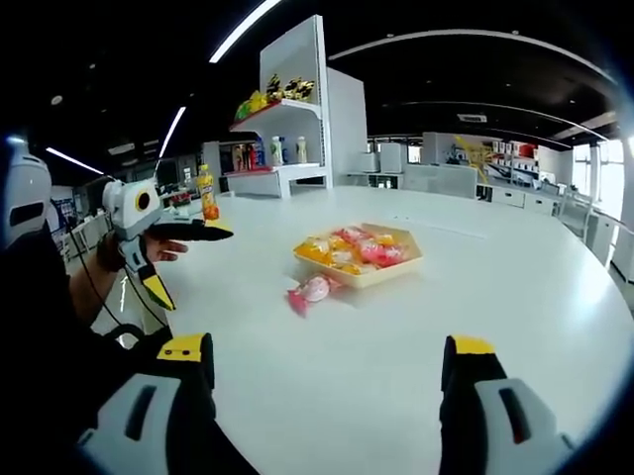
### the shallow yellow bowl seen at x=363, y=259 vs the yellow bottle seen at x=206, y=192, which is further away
the yellow bottle

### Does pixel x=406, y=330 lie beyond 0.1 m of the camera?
yep

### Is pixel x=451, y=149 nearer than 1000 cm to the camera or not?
yep

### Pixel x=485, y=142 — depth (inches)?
about 187 in

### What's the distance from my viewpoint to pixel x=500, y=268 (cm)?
about 27 cm

